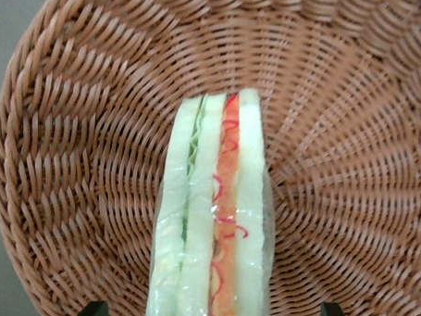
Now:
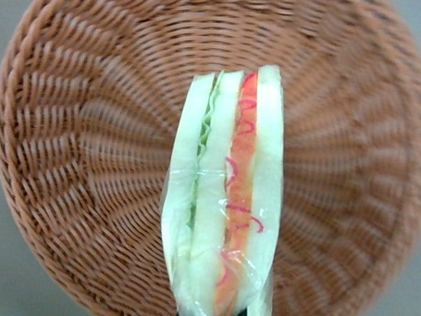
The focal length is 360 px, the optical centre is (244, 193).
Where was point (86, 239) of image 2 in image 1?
[91, 275]
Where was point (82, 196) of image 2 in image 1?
[90, 224]
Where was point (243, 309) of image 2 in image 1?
moved
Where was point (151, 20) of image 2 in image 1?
[192, 24]
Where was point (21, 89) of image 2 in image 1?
[31, 94]
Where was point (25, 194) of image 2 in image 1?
[23, 220]
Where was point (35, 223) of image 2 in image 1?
[33, 256]
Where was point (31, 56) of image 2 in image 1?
[47, 56]
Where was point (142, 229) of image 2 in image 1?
hidden
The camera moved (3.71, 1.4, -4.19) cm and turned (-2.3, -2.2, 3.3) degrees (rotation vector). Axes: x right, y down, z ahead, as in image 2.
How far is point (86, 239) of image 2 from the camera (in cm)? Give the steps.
Same point in image 1: (91, 275)
Lens distortion: small
Without the rotation = (91, 275) rotated by (2.3, 2.2, -3.3) degrees = (113, 267)
Parallax in y = 267 − 239 = 28 px
Pixels from centre = 267 − 193 = 74 px
Depth = (focal length × move down − pixels from centre × move ahead) ÷ parallax = (360 × 1.4 − 74 × (-4.19)) ÷ 28 = (504 − (-310.06)) ÷ 28 = 814.06 ÷ 28 = 29.1 cm
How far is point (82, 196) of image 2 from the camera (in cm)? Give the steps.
Same point in image 1: (90, 224)
Lens distortion: small
Without the rotation = (90, 224) rotated by (2.3, 2.2, -3.3) degrees = (108, 217)
Parallax in x = 108 − 82 = 26 px
Pixels from centre = 108 − 244 = -136 px
Depth = (focal length × move right − pixels from centre × move ahead) ÷ parallax = (360 × 3.71 − (-136) × (-4.19)) ÷ 26 = (1335.6 − 569.84) ÷ 26 = 765.76 ÷ 26 = 29.5 cm
